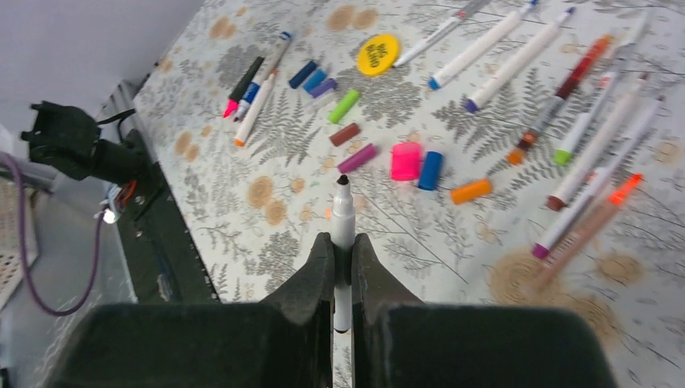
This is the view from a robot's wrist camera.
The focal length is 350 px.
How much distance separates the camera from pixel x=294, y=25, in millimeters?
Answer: 484
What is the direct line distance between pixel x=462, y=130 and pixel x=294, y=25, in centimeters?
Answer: 31.0
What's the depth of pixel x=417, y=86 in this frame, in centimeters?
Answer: 34.1
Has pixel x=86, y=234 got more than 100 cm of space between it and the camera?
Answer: no
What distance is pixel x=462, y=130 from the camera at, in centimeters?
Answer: 30.1
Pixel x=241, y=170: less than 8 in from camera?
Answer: no
